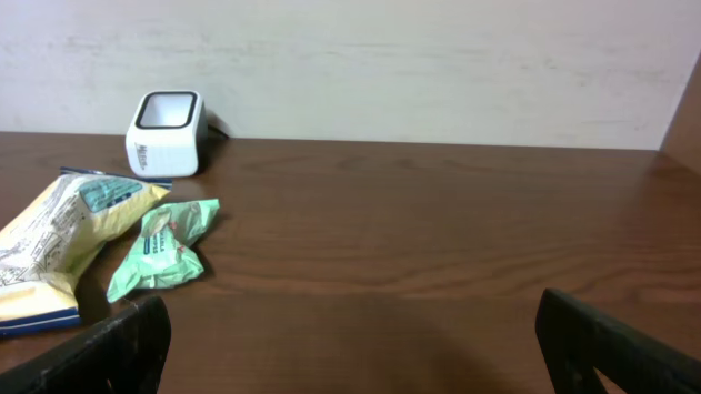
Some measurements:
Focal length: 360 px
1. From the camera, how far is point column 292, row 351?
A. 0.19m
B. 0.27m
B
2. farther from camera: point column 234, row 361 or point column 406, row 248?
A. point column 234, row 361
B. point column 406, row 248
B
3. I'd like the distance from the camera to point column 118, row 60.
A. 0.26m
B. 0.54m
B
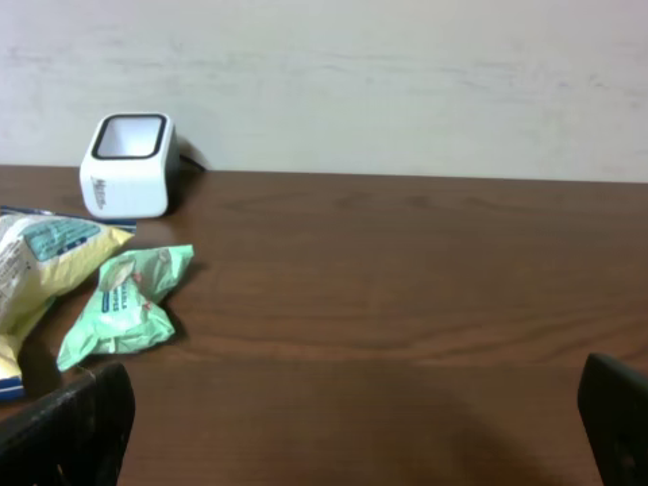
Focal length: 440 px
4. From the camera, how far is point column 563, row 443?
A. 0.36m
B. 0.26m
B
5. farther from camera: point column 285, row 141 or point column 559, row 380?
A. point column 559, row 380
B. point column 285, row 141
B
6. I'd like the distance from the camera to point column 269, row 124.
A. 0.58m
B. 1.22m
A
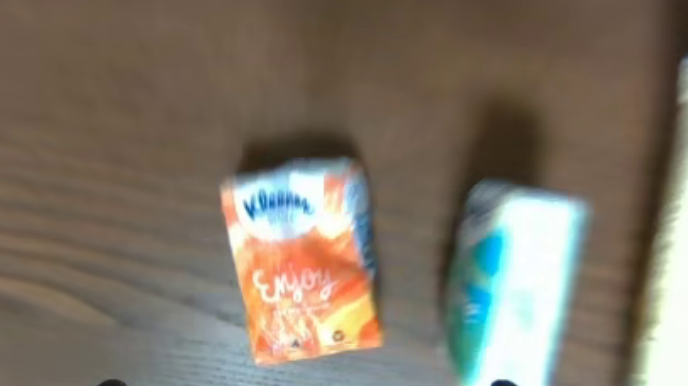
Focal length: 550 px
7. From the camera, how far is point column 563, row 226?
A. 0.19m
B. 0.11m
A
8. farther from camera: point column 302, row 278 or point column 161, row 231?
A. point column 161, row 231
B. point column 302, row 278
A
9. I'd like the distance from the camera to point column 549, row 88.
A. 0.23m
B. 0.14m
A
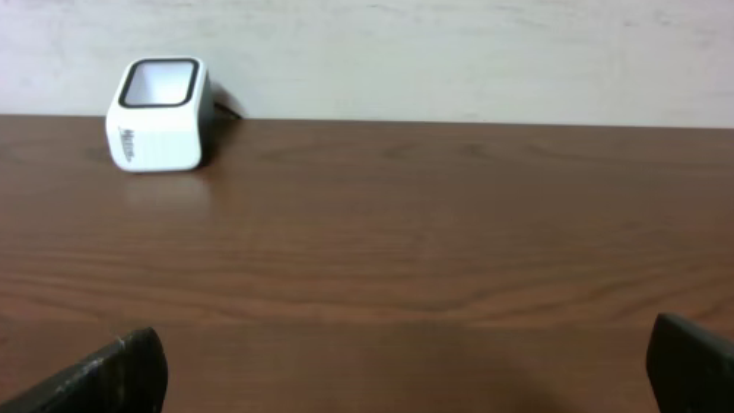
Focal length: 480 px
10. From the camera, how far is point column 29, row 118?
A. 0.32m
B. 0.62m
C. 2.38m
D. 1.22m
B
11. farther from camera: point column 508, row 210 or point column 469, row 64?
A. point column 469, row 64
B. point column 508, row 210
A
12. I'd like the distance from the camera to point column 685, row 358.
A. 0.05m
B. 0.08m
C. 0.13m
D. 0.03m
B
